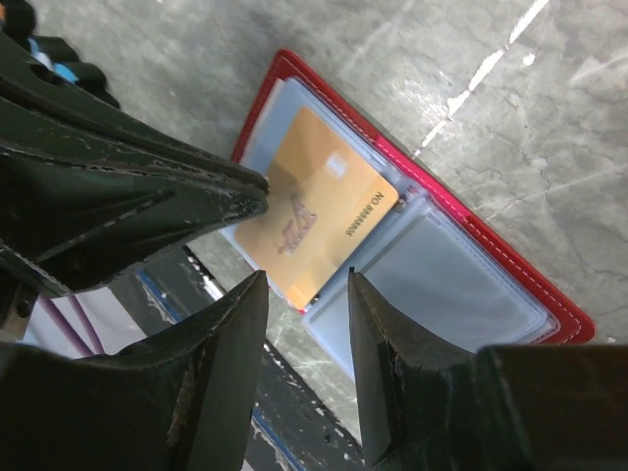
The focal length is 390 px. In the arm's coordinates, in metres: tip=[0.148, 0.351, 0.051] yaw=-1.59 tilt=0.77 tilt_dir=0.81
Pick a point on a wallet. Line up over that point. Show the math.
Wallet: pixel (433, 259)
Spot straight below the gripper: (344, 257)
Offset right in the picture ~ 0.037 m
Offset up in the picture ~ 0.006 m
Picture right, in the arm's axes = (cos(yaw), sin(yaw)) = (cos(-1.59), sin(-1.59)) = (-0.019, -1.000)
Picture up, in the arm's axes = (-sin(yaw), cos(yaw)) = (1.000, -0.019)
Move = offset right * picture right + offset up * picture up = 0.037 * (-0.019, -1.000) + 0.006 * (1.000, -0.019) = (0.005, -0.037) m
Goal = tip + move = (0.148, 0.351) + (0.005, -0.037) = (0.153, 0.314) m
Distance to move = sqrt(0.005**2 + (-0.037)**2) = 0.037 m
Lined up before the move (within 0.02 m)? 0.037 >= 0.02, so no
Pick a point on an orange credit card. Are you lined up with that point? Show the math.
Orange credit card: pixel (330, 198)
Spot straight below the gripper: (344, 257)
Offset right in the picture ~ -0.006 m
Offset up in the picture ~ 0.026 m
Picture right, in the arm's axes = (cos(yaw), sin(yaw)) = (cos(-1.59), sin(-1.59)) = (-0.019, -1.000)
Picture up, in the arm's axes = (-sin(yaw), cos(yaw)) = (1.000, -0.019)
Move = offset right * picture right + offset up * picture up = -0.006 * (-0.019, -1.000) + 0.026 * (1.000, -0.019) = (0.026, 0.006) m
Goal = tip + move = (0.148, 0.351) + (0.026, 0.006) = (0.174, 0.357) m
Distance to move = sqrt(0.026**2 + 0.006**2) = 0.027 m
Lined up (within 0.02 m)? 0.027 >= 0.02, so no
